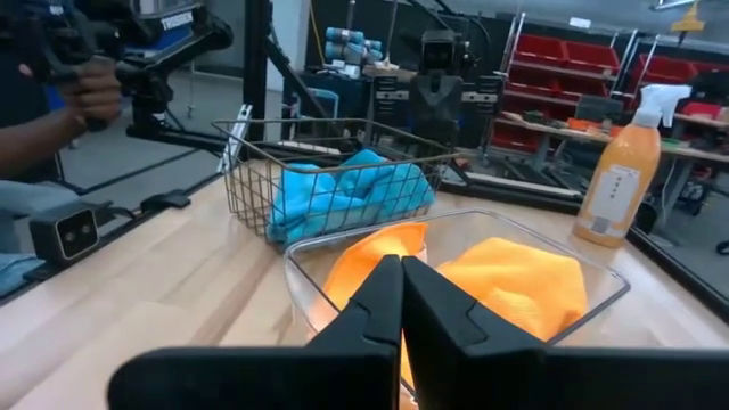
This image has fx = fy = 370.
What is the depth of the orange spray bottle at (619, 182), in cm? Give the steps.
True size: about 24.6 cm
Edges: (594, 241), (662, 86)
Size in pixels = sqrt((662 - 594)^2 + (241 - 86)^2) = 169 px
Depth = focal length * true size / size in pixels = 370 * 24.6 / 169 = 53.9 cm
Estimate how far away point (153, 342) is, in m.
0.290
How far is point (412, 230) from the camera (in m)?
0.316
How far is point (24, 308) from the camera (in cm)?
30.5
